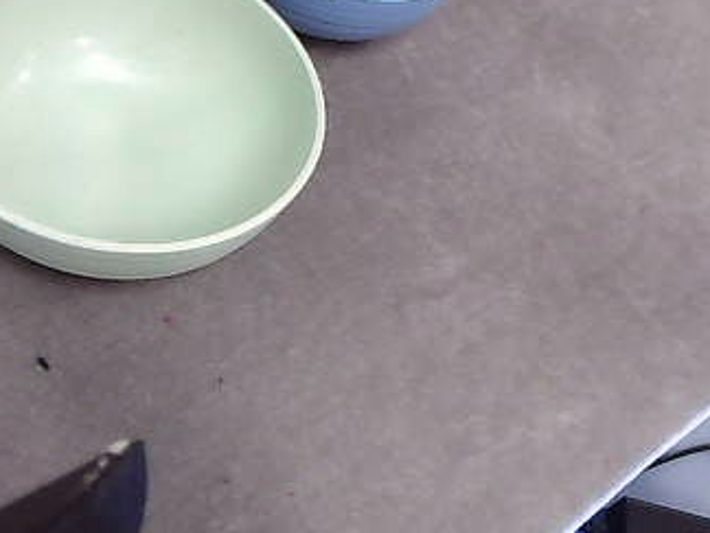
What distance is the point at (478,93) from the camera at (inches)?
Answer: Somewhere near 18.9 inches.
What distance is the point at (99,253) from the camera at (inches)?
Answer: Somewhere near 12.7 inches.
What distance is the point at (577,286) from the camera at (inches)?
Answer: Somewhere near 17.1 inches.
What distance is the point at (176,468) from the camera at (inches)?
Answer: Somewhere near 13.5 inches.
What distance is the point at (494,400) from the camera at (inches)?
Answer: Somewhere near 15.4 inches.
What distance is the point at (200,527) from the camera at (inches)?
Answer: Somewhere near 13.2 inches.
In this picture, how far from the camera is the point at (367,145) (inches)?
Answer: Close to 17.5 inches.
